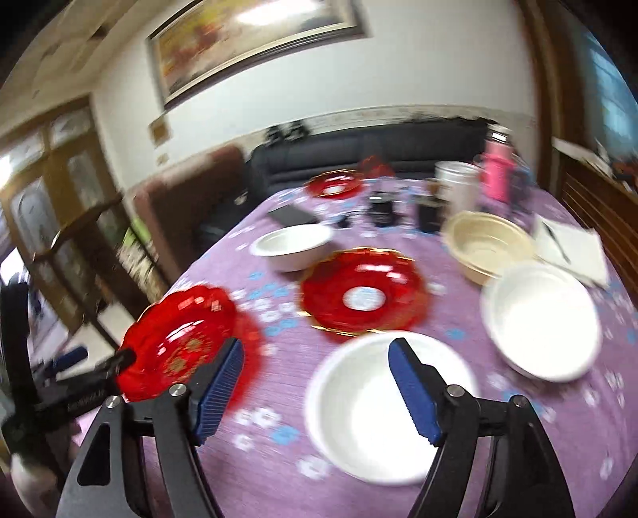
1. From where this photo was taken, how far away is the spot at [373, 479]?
About 11.6 centimetres from the camera.
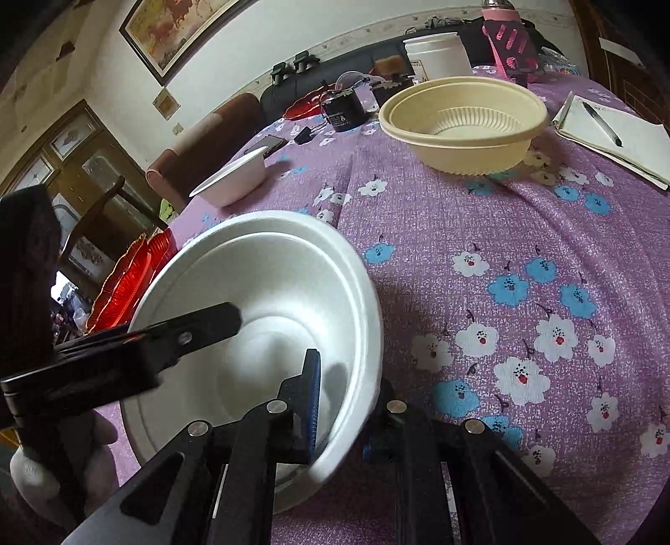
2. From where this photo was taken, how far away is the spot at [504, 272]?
About 11.6 centimetres from the camera.
